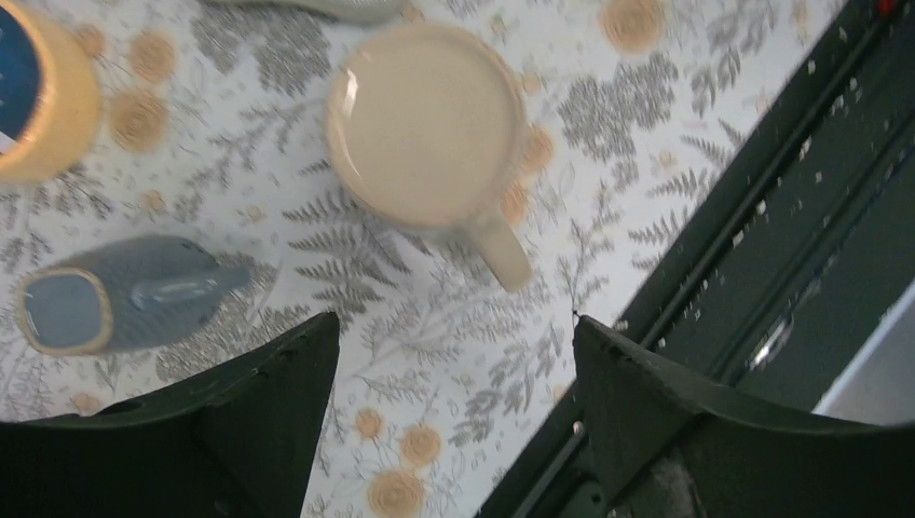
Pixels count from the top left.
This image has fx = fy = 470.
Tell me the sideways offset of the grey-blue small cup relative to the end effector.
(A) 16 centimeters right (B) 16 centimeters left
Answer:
B
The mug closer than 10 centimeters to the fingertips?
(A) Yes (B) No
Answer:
A
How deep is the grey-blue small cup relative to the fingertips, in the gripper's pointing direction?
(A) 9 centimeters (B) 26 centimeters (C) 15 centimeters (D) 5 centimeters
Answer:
D
